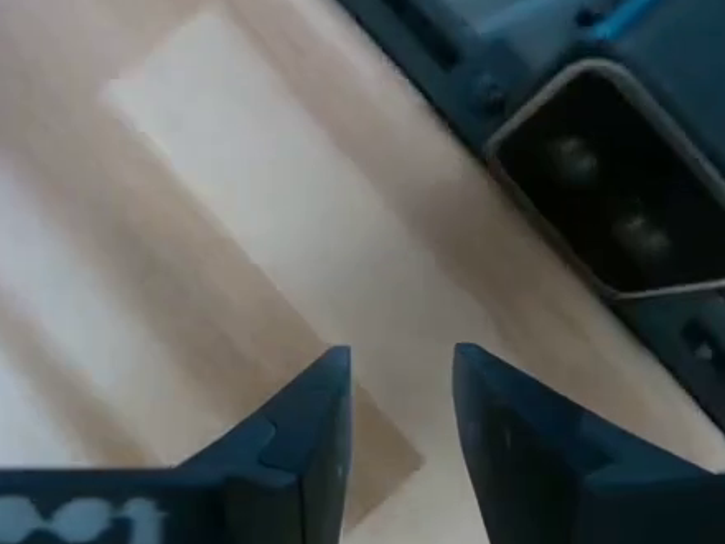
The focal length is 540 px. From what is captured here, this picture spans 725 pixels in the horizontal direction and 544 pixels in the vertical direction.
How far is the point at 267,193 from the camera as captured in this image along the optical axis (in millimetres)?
123

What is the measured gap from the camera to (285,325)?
4.74 inches

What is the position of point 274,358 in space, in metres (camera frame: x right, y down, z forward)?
(-0.020, 0.019, 0.119)

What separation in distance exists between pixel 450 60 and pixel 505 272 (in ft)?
0.170

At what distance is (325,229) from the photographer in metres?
0.123

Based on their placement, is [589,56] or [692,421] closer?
[589,56]

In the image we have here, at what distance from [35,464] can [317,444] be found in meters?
0.084

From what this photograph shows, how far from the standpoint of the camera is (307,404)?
0.251 ft

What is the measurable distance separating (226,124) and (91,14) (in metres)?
0.041

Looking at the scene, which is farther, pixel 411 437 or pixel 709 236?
pixel 411 437

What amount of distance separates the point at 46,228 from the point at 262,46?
65 mm

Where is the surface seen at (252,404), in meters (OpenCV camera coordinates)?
(-0.024, 0.029, 0.118)

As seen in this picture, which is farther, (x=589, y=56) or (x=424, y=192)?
(x=424, y=192)

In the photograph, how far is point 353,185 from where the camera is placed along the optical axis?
12.4 centimetres

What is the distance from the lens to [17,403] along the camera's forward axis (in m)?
0.115

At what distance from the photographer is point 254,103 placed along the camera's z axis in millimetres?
125

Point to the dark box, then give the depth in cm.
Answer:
(638, 205), 8.7 cm

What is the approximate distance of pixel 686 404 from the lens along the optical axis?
125 mm
